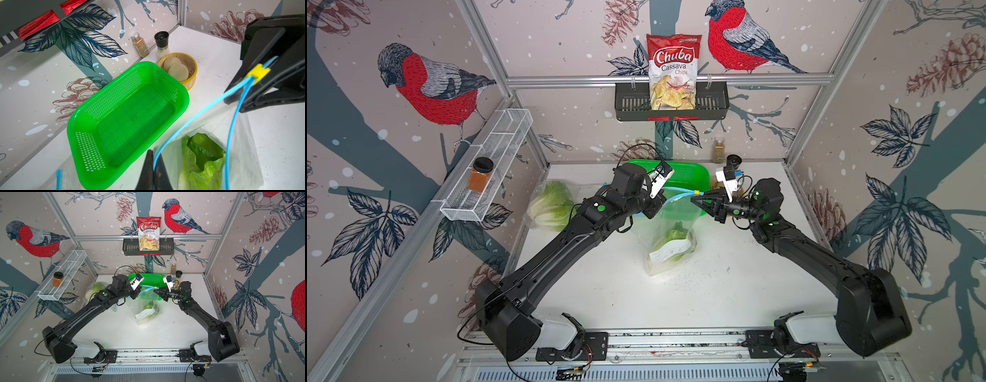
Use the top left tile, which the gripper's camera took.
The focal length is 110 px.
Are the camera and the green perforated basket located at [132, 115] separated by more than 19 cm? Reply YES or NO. YES
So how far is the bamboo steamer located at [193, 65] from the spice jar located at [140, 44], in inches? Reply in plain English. The bamboo steamer located at [193, 65] and the spice jar located at [140, 44] sit about 11.4 in from each other.
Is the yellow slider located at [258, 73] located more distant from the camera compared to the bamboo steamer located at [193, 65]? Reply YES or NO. NO
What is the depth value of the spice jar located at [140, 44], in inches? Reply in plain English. From where the picture was taken, the spice jar located at [140, 44] is about 21.9 in away.
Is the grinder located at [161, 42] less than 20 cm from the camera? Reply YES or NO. NO
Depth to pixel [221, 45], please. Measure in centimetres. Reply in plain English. Seen from the camera, pixel [221, 45] lies at a depth of 53.7 cm.
